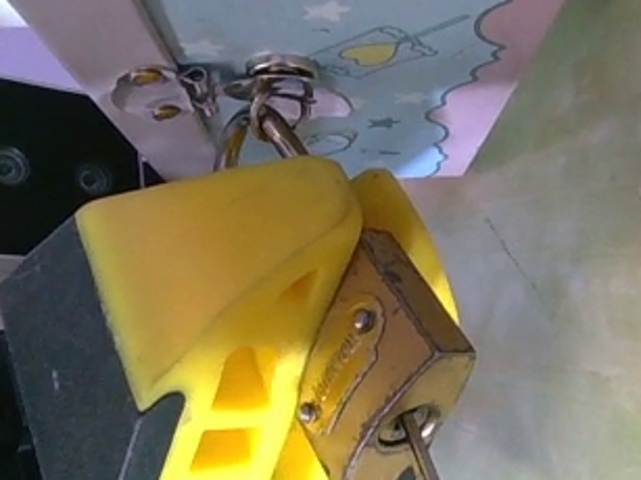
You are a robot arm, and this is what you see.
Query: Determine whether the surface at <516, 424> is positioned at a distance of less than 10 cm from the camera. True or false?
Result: false
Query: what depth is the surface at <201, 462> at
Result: ~11.8 cm
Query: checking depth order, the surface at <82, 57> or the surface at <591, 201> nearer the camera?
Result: the surface at <82, 57>
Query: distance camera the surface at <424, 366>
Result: ~10.2 cm
